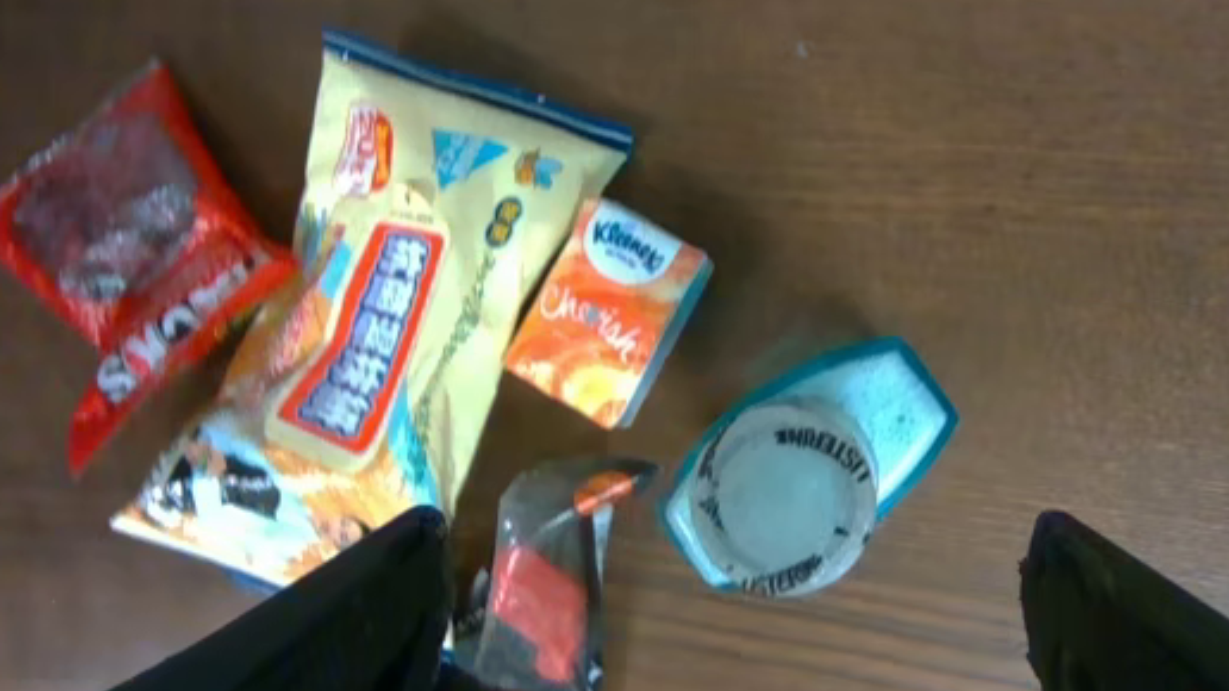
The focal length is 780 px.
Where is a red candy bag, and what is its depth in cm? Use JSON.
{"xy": [117, 225], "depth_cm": 32.5}
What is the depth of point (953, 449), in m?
0.290
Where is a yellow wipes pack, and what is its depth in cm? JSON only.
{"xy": [458, 165], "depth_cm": 29.9}
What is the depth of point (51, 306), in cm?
33.3
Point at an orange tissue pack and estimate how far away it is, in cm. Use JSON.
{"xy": [627, 277], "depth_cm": 28.8}
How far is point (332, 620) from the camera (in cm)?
6.9
